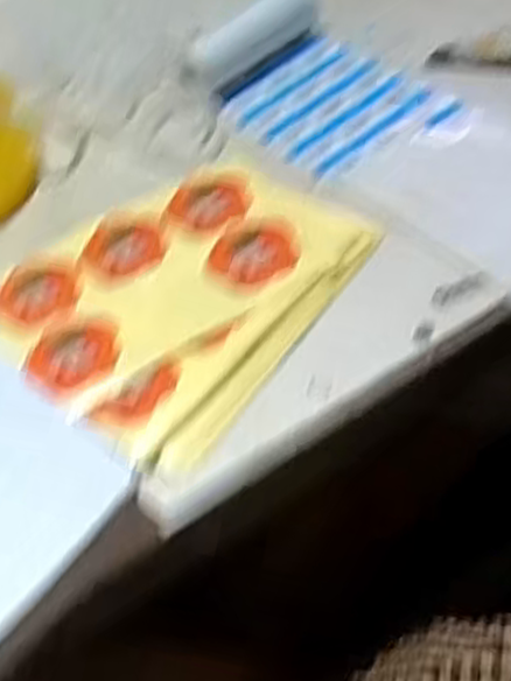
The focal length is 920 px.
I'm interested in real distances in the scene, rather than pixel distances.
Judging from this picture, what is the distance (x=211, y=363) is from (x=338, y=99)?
236 millimetres

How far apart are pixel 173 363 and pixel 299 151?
0.192 m

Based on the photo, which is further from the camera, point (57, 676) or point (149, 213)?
point (57, 676)

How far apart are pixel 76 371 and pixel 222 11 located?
1.233 feet

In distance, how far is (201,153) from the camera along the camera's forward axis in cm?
61.9

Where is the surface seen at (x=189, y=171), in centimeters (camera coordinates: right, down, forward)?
(-4.5, -11.4, 61.9)

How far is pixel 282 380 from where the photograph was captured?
49.5cm

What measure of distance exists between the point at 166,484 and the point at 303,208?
203 millimetres

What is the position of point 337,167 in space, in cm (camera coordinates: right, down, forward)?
(5.4, -11.4, 60.4)

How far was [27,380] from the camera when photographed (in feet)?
1.661

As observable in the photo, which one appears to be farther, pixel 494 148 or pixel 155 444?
pixel 494 148

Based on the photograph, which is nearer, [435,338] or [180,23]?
[435,338]

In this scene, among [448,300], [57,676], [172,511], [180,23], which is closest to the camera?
[172,511]

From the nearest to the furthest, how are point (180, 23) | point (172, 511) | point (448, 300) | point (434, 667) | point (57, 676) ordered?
point (172, 511), point (448, 300), point (434, 667), point (180, 23), point (57, 676)

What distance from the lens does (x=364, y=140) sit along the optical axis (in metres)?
0.614

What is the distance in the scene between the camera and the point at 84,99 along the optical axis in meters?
0.680

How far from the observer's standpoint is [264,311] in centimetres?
52.4

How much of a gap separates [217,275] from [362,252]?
87 millimetres

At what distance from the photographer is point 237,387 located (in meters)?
0.506

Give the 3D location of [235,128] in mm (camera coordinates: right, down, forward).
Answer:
(-14, -146, 629)

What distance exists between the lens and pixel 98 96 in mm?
687

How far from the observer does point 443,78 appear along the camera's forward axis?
62.6 cm

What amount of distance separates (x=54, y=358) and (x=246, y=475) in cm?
13.1
